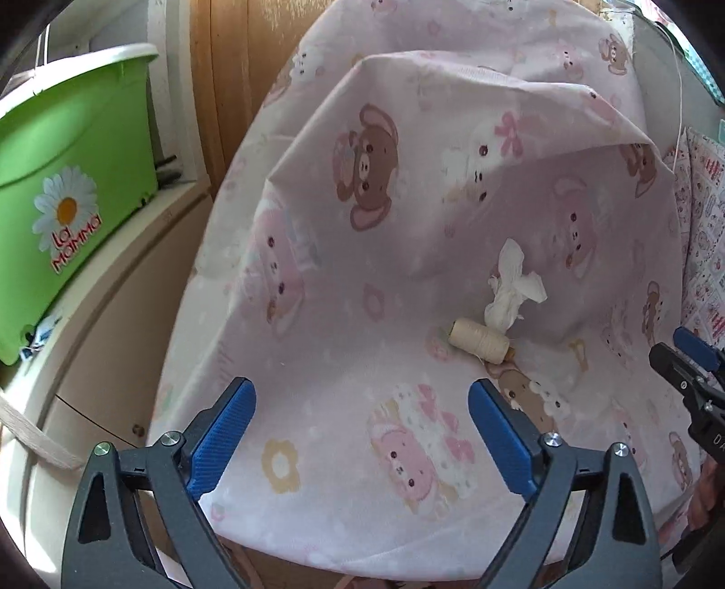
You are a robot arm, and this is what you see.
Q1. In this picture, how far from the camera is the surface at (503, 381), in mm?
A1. The surface at (503, 381) sits about 189 millimeters away.

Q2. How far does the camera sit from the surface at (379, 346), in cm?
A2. I'd estimate 20.6 centimeters.

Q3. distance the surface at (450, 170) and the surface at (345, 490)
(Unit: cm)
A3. 21.2 centimeters

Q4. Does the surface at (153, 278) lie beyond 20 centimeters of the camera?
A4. Yep.

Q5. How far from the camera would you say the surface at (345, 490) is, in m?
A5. Roughly 0.137 meters from the viewpoint.

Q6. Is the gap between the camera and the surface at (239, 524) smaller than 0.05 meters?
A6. Nope.

